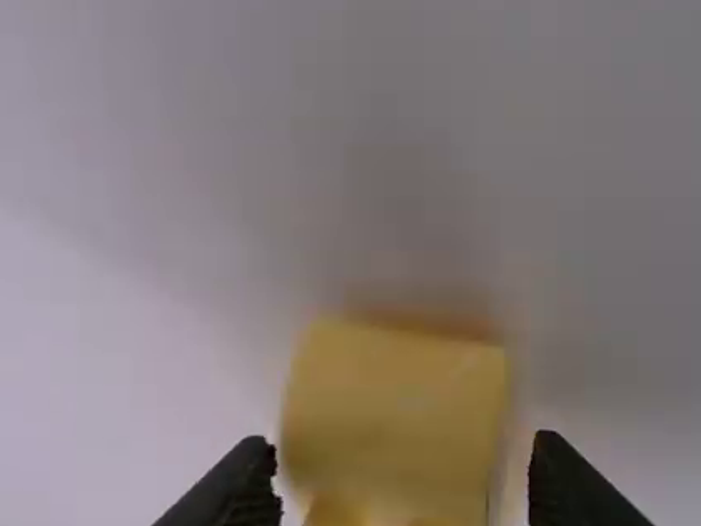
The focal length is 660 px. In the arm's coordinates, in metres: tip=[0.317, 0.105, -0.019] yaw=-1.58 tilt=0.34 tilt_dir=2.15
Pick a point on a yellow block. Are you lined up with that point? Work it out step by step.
Yellow block: pixel (394, 414)
Going straight down, the gripper lands at: (404, 471)
Gap right in the image: about -0.002 m
Gap up in the image: about 0.007 m
Image right, in the arm's axes = (cos(yaw), sin(yaw)) = (cos(-1.58), sin(-1.58)) = (-0.009, -1.000)
Image up, in the arm's axes = (-sin(yaw), cos(yaw)) = (1.000, -0.009)
Move = gap right * image right + gap up * image up = -0.002 * (-0.009, -1.000) + 0.007 * (1.000, -0.009) = (0.007, 0.002) m
New position = tip + move = (0.317, 0.105) + (0.007, 0.002) = (0.324, 0.107) m
Distance to move = sqrt(0.007^2 + 0.002^2) = 0.007 m
Lined up (within 0.02 m)? 0.007 < 0.02, so yes
